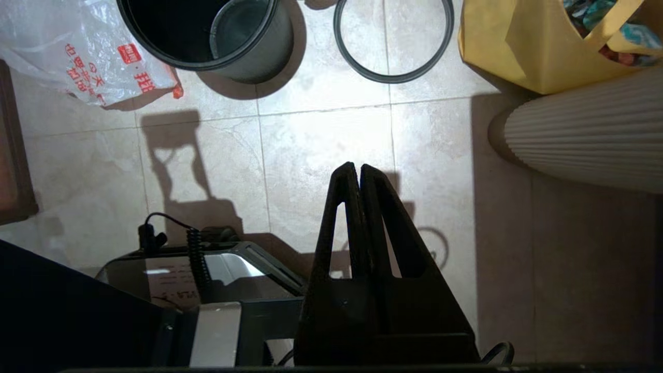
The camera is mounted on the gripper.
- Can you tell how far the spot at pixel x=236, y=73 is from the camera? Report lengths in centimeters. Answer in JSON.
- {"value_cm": 60.2}
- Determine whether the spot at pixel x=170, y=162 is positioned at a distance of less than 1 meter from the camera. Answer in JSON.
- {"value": true}
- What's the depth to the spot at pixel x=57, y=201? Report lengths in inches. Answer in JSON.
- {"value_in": 33.3}
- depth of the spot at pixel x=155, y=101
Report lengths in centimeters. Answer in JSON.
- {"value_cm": 79.7}
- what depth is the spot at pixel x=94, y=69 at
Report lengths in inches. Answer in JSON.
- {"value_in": 26.7}
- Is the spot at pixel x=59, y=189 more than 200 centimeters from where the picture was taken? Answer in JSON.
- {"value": false}
